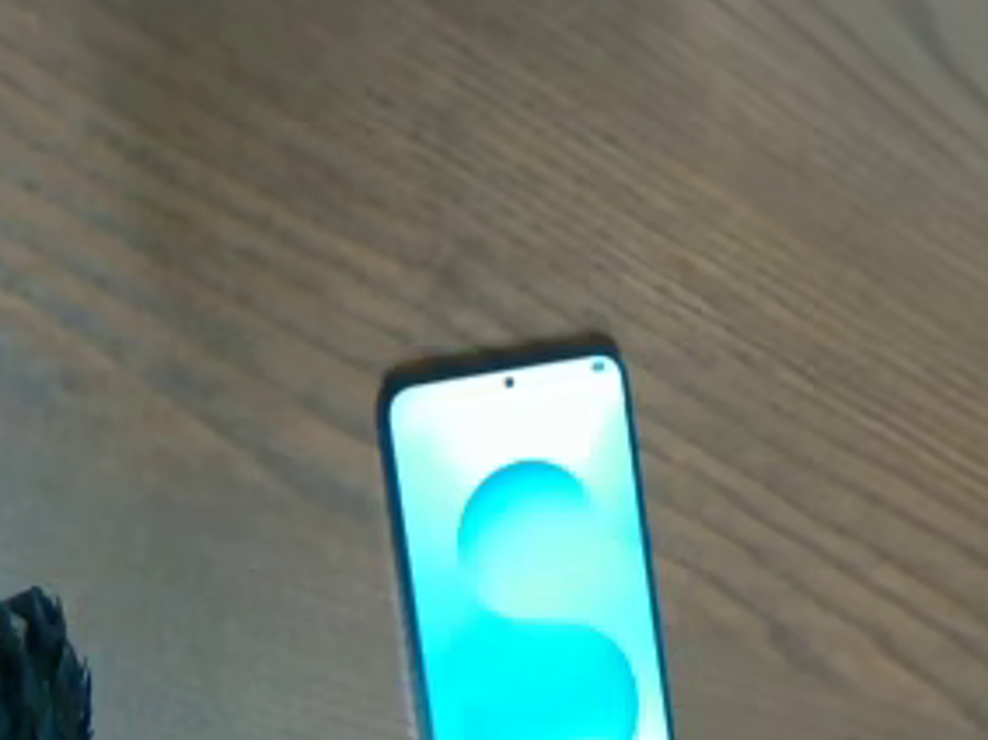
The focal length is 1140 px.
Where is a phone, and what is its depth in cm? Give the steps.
Location: (507, 427)
Opposite edges: (412, 650), (658, 618)
Size in pixels = √((658 - 412)² + (650 - 618)²) = 248 px
Physical size ≈ 7.5 cm
Distance from the camera = focal length · physical size / size in pixels = 1140 · 7.5 / 248 = 34.5 cm
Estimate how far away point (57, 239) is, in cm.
27.9
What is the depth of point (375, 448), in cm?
31.3
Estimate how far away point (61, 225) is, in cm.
27.9
